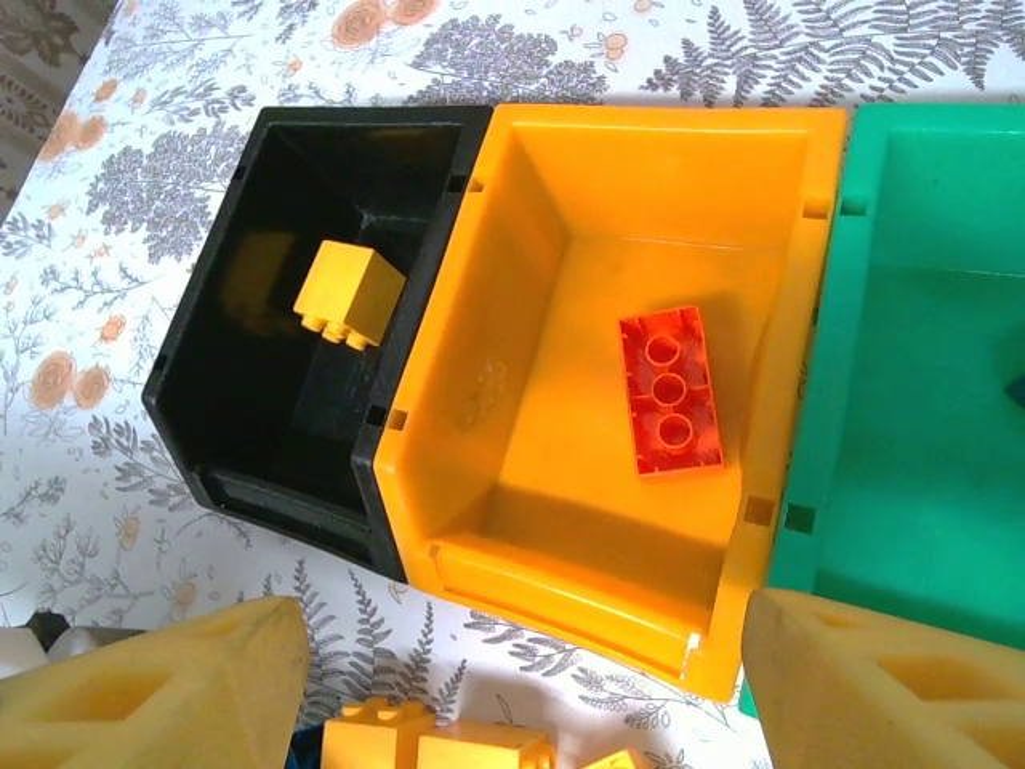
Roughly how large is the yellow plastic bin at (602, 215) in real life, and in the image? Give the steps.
Real span: about 18.0 cm
Opposite edges: (547, 630), (651, 109)
Span in pixels = sqrt((651 - 547)^2 + (630 - 109)^2) = 531 px
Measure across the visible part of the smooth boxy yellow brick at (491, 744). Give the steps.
Real span: about 4.7 cm
Opposite edges: (420, 744), (550, 744)
Span in pixels = 550 - 420 = 130 px
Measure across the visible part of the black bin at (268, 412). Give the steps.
Real span: about 18.1 cm
Opposite edges: (265, 526), (344, 109)
Span in pixels = sqrt((344 - 265)^2 + (526 - 109)^2) = 424 px
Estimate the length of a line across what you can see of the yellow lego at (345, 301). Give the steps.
Real span: about 4.6 cm
Opposite edges: (330, 339), (367, 249)
Span in pixels = sqrt((367 - 330)^2 + (339 - 249)^2) = 97 px
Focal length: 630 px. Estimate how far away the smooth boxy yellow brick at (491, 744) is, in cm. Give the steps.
Depth = focal length * real span / span in pixels = 630 * 4.7 / 130 = 22.8 cm
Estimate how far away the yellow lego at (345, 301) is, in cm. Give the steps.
Depth = focal length * real span / span in pixels = 630 * 4.6 / 97 = 29.9 cm
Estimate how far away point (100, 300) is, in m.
0.411
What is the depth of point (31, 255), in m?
0.455
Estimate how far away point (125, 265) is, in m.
0.412
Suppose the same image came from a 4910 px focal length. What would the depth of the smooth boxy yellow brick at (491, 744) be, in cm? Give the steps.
Depth = focal length * real span / span in pixels = 4910 * 4.7 / 130 = 177.5 cm
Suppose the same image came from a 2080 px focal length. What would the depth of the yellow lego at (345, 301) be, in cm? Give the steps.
Depth = focal length * real span / span in pixels = 2080 * 4.6 / 97 = 98.6 cm
